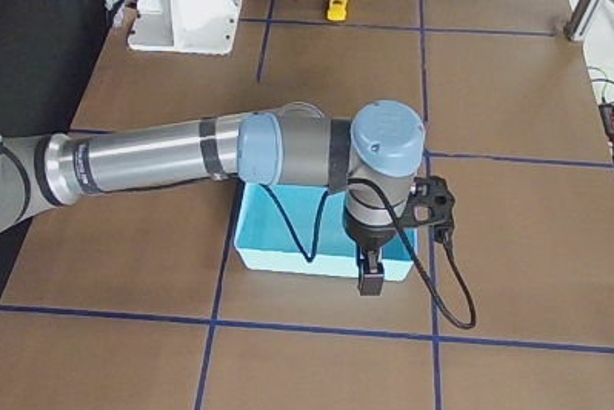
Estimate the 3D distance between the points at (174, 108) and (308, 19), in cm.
43.1
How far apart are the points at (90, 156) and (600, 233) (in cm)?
94.8
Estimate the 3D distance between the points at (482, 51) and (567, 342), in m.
0.728
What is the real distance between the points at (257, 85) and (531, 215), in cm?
67.7
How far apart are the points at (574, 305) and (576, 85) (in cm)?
56.2
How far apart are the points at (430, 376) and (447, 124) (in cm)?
56.2
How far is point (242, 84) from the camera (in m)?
1.356
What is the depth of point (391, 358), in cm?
98.4
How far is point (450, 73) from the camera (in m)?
1.382
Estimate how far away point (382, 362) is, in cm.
98.2
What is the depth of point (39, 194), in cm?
71.6
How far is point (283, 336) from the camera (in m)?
1.010
